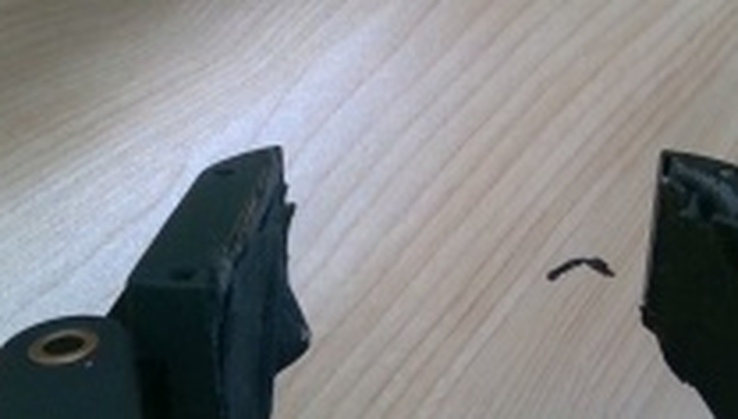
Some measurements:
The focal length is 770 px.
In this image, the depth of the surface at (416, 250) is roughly 18.7 cm.
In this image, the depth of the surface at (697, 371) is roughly 8.9 cm.
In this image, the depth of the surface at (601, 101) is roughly 22.5 cm.
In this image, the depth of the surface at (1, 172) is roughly 16.3 cm.
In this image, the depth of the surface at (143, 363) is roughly 7.5 cm.
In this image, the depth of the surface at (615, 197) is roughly 21.2 cm.
